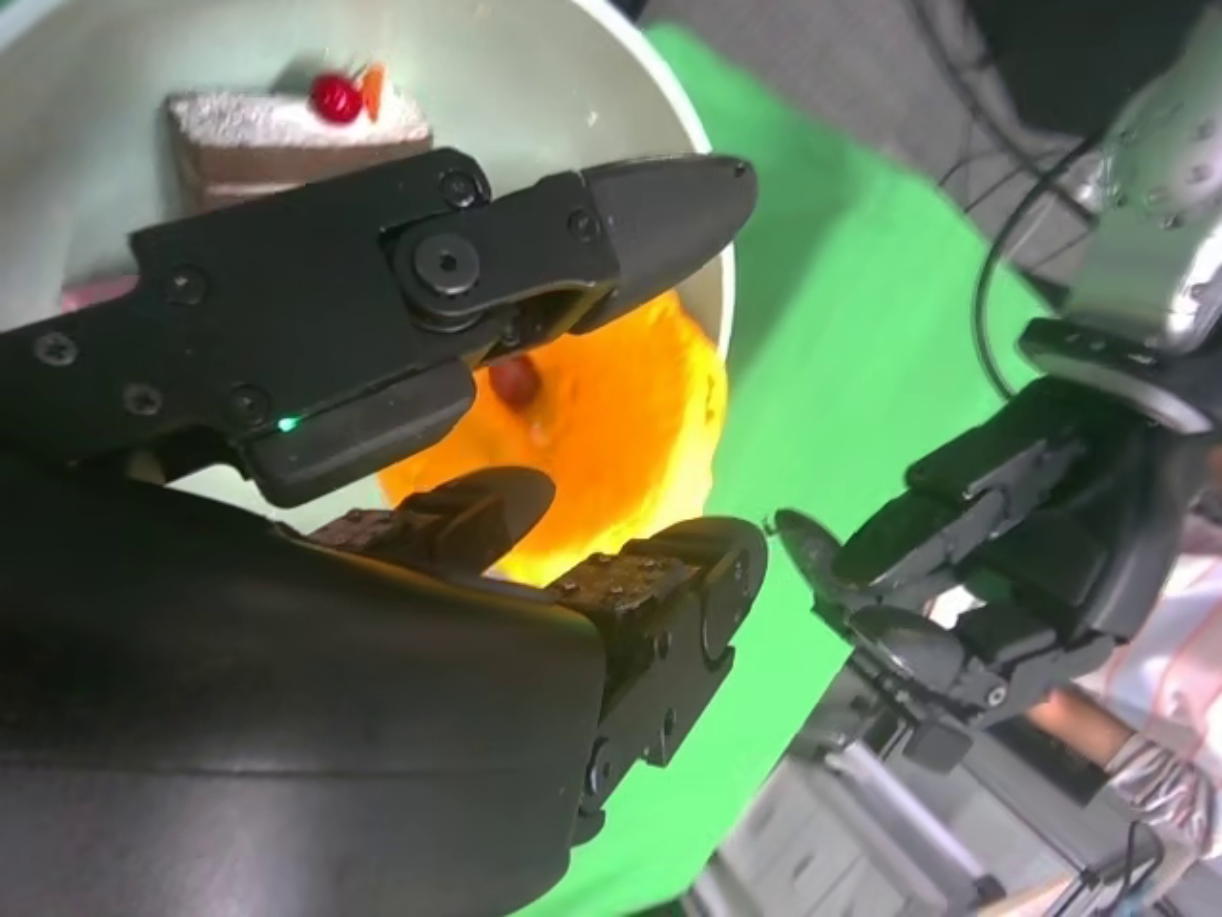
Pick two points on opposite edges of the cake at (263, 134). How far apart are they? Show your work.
True size ≈ 6.2 cm
Endpoints: (177, 156), (408, 98)
Apparent size = √((408 - 177)² + (156 - 98)²) = 238 px
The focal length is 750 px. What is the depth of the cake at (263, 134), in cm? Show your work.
Distance from the camera = focal length · true size / apparent size = 750 · 6.2 / 238 = 19.5 cm
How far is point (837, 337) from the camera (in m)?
0.40
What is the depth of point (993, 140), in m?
1.45
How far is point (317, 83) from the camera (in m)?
0.19
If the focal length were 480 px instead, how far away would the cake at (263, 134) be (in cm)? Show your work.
Distance from the camera = focal length · true size / apparent size = 480 · 6.2 / 238 = 12.5 cm
